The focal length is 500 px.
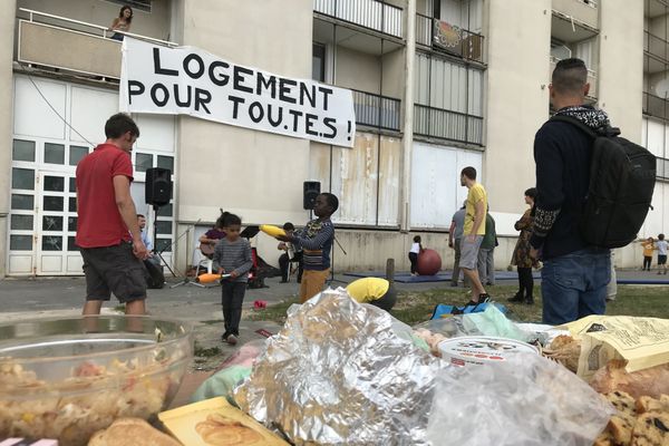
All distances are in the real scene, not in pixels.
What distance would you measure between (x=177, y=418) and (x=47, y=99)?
11.5 metres

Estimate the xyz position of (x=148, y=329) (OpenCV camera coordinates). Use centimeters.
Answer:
(-61, 35, 163)

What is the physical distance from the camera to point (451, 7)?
59.2ft

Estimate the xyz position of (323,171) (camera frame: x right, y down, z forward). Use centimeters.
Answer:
(-31, -151, 1453)

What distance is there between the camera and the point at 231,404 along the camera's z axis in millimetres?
1343

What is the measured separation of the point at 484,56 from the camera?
17609 millimetres

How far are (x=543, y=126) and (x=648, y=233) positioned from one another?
2531 centimetres

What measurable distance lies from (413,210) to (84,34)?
10263 millimetres

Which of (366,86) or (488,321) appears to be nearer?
(488,321)

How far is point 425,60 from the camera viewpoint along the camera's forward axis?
16.4m

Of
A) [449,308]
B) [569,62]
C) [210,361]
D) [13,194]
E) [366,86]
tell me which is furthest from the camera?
[366,86]

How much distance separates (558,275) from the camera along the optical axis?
255cm

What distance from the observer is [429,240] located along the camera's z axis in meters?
16.2

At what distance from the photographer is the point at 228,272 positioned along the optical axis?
17.0 ft

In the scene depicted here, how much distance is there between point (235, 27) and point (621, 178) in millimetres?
11971

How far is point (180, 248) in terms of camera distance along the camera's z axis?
1188 cm

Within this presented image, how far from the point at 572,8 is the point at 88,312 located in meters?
22.4

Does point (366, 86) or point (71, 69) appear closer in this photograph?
point (71, 69)

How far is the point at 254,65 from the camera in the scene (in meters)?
12.9

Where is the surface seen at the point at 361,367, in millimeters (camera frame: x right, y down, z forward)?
(67, 356, 1232)

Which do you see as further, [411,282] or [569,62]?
[411,282]

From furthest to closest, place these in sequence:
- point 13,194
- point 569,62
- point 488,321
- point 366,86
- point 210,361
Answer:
point 366,86, point 13,194, point 210,361, point 569,62, point 488,321

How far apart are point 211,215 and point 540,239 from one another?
1046cm
